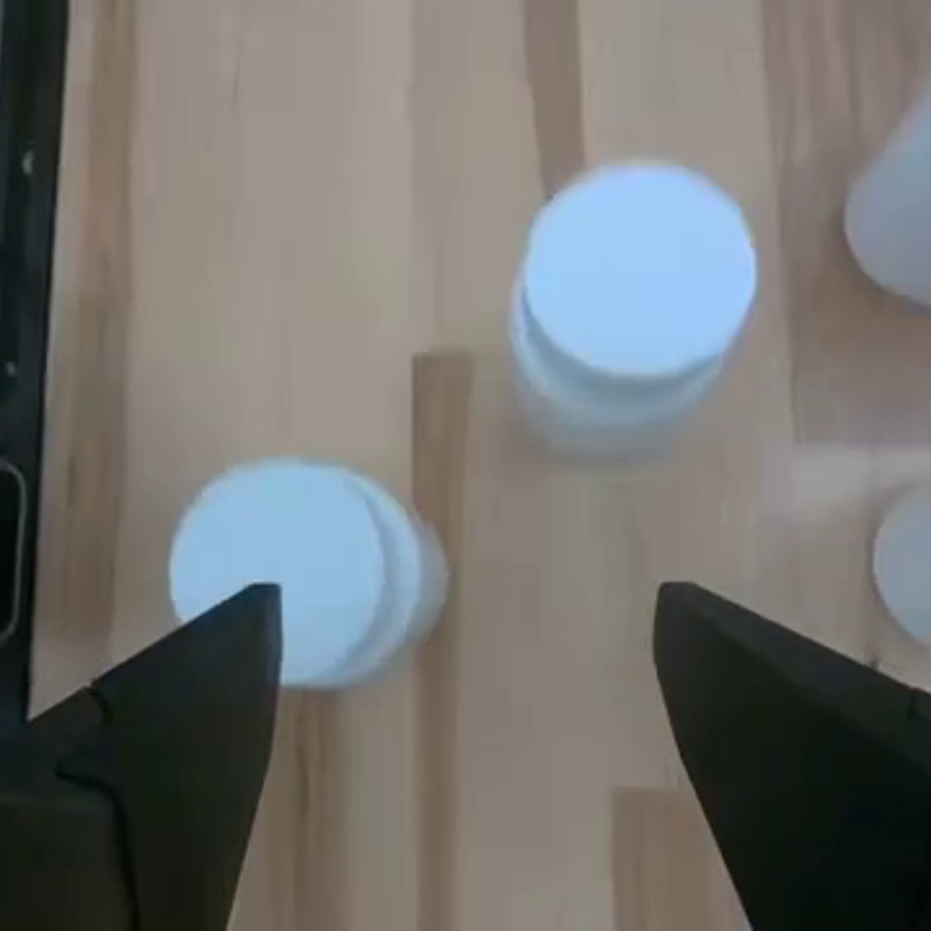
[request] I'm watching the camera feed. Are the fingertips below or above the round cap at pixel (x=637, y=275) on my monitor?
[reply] below
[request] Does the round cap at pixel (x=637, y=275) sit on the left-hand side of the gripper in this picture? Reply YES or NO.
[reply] NO
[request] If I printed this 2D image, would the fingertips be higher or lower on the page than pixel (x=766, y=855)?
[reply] higher
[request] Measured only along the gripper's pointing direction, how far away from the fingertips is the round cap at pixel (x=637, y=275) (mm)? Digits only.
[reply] 36
